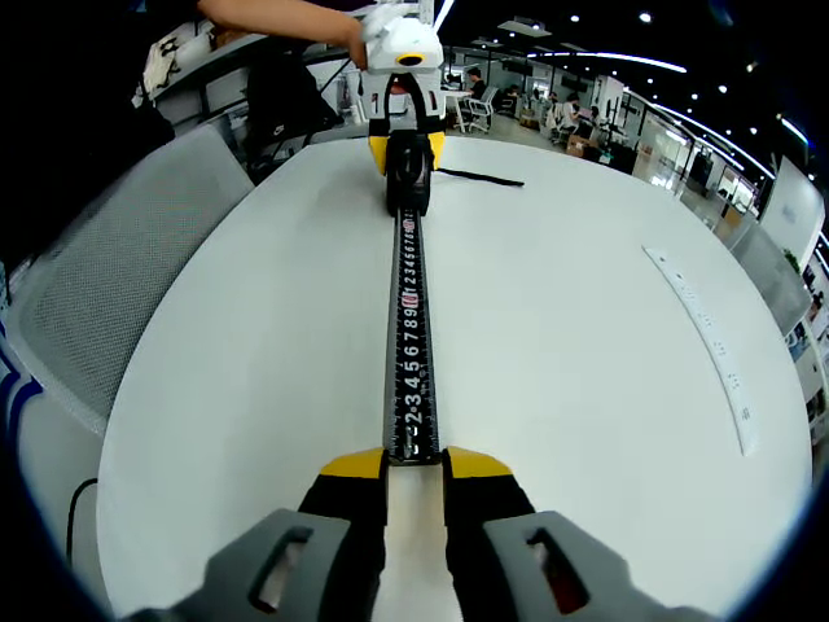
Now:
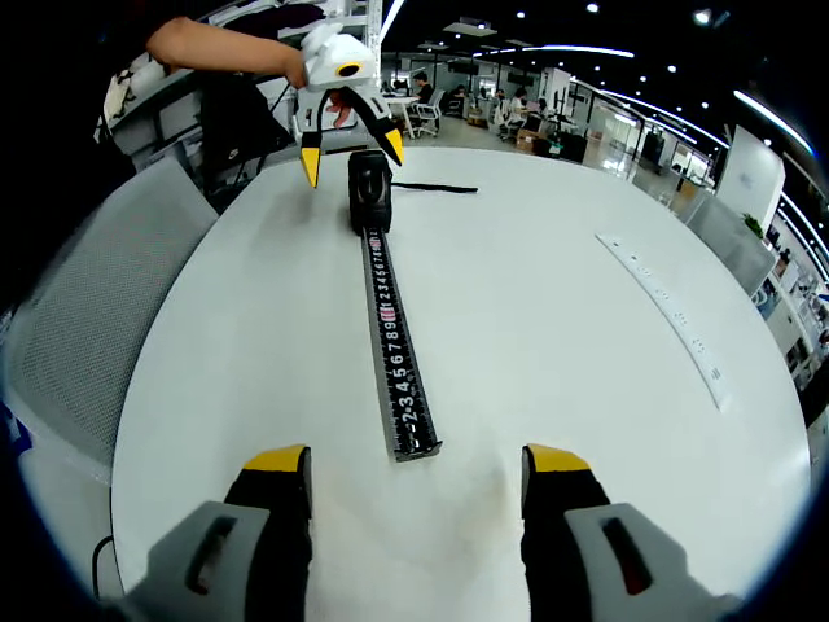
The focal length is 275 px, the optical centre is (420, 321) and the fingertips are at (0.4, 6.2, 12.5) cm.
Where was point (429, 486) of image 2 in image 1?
[423, 497]
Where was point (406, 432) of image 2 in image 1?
[405, 434]
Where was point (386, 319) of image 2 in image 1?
[407, 305]
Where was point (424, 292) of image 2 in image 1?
[455, 280]
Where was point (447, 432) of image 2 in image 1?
[454, 439]
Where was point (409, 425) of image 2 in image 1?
[411, 427]
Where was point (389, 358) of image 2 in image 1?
[402, 348]
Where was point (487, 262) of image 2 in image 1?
[526, 259]
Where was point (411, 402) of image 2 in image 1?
[418, 401]
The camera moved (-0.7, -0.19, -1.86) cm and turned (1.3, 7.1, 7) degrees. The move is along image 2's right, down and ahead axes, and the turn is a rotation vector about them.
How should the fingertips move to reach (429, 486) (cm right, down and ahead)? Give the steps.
Match in image 1: (423, 497)
Lens distortion: too large to triangulate
Depth ~ 13.4 cm
Right of the camera ~ 0.5 cm
Down from the camera ~ 9.3 cm
From the fingertips = (right, down, depth) - fingertips = (0.5, 9.3, 13.4) - (0.4, 6.2, 12.5) = (0.1, 3.1, 0.9) cm
Between the fingers? no
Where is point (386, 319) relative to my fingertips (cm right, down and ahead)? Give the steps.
Match in image 1: (407, 305)
Lens distortion: small
Corrected for the turn = (407, 305) rotated by (-1.3, -7.1, -7) degrees = (371, 315)
Parallax in x = 371 - 386 = -15 px
Pixels from centre = 371 - 420 = -49 px
Depth = (focal length * move right - pixels from centre * move ahead) / parallax = (275 * (-0.7) - (-49) * (-1.86)) / (-15) = (-192.5 - 91.14) / (-15) = -283.64 / (-15) = 18.9 cm
Right of the camera = (x - centre x) * depth / focal length = (386 - 420) * 18.9 / 275 = -2.3 cm
Down from the camera = (y - centre y) * depth / focal length = (319 - 321) * 18.9 / 275 = -0.1 cm
From the fingertips = (right, down, depth) - fingertips = (-2.3, -0.1, 18.9) - (0.4, 6.2, 12.5) = (-2.7, -6.3, 6.4) cm
Between the fingers? no
